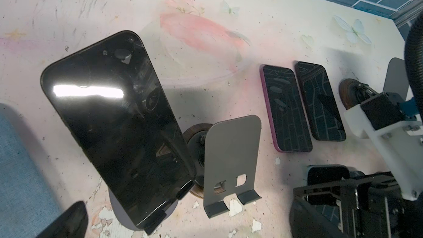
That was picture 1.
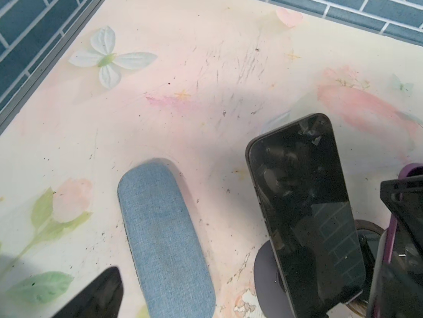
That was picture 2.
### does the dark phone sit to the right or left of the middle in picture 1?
left

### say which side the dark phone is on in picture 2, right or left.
right

